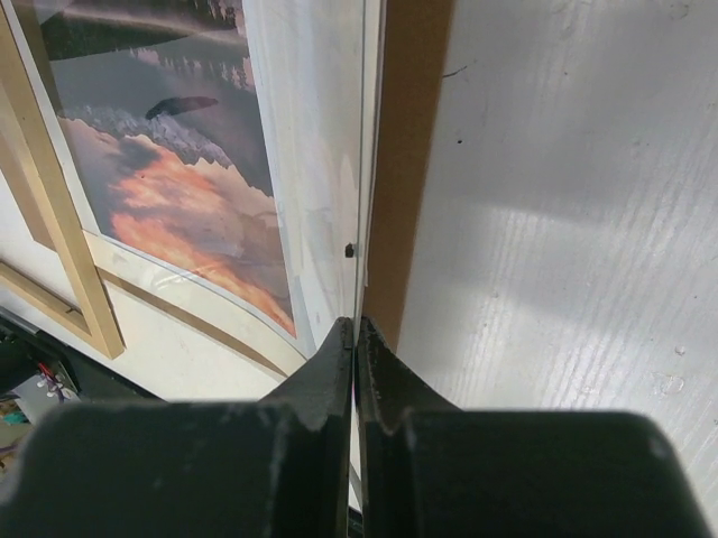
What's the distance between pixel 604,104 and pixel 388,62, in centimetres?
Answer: 7.6 cm
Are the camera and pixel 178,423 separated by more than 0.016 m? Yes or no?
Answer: Yes
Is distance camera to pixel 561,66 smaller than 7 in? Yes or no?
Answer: Yes
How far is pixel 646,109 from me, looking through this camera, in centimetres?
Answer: 12.7 cm
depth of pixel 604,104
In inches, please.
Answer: 5.2 in
